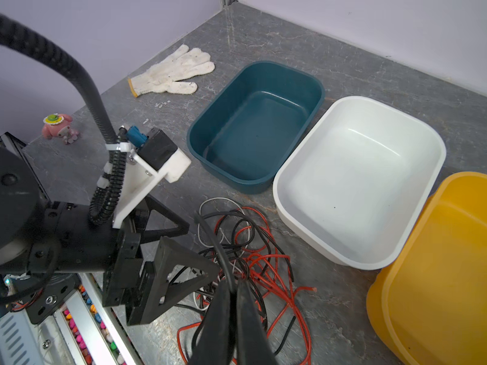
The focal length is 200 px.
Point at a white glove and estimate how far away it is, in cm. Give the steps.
Location: (182, 65)
Opposite edges: (150, 92), (209, 55)
Size in pixels = √((209 - 150)² + (92 - 55)²) = 70 px
True size ≈ 17.8 cm
Distance from the camera = focal length × true size / size in pixels = 200 × 17.8 / 70 = 50.9 cm
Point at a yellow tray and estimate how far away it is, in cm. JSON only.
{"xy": [444, 298], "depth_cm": 25.9}
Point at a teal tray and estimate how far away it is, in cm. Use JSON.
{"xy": [245, 133], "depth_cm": 40.5}
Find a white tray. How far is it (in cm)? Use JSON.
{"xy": [354, 180], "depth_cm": 34.0}
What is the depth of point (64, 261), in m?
0.165
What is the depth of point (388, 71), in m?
0.452
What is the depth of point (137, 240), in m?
0.171
